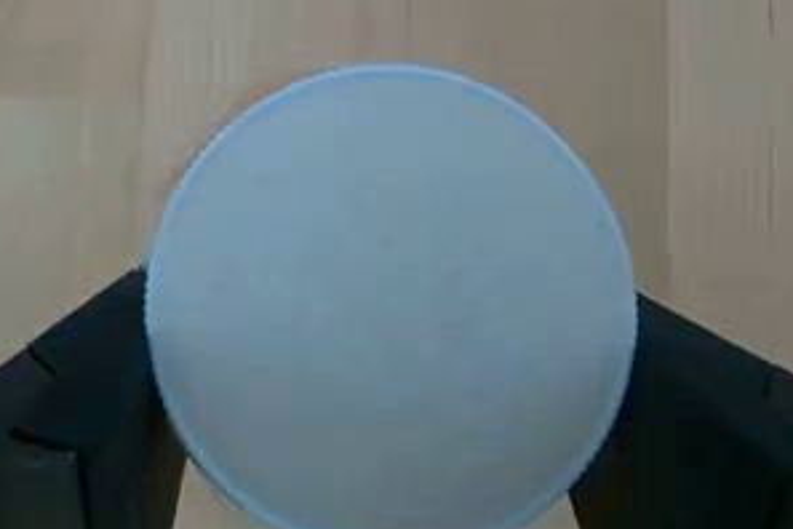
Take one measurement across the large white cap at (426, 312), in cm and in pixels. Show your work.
Physical span ≈ 4.5 cm
Edge pixels: (148, 312), (634, 312)
Apparent span = 634 - 148 = 486 px
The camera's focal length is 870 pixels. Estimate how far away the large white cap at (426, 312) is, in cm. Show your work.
Depth = focal length × physical span / apparent span = 870 × 4.5 / 486 = 8.1 cm
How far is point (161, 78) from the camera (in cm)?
15.6
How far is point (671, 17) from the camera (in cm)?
15.3
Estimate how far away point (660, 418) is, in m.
0.07
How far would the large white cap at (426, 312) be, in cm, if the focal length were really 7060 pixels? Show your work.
Depth = focal length × physical span / apparent span = 7060 × 4.5 / 486 = 65.4 cm
